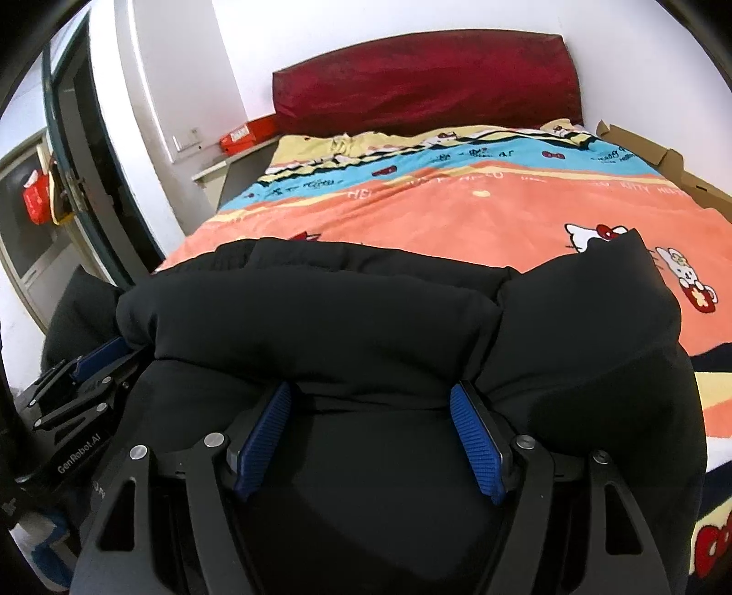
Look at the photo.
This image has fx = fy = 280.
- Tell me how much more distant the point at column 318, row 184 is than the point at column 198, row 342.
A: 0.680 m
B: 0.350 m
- A
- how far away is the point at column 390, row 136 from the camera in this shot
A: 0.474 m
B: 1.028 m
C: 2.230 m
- B
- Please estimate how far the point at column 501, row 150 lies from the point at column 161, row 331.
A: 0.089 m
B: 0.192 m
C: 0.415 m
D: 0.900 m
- D
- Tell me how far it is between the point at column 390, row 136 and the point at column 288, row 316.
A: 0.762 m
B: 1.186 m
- B
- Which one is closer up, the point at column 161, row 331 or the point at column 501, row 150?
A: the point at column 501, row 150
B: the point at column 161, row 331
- B
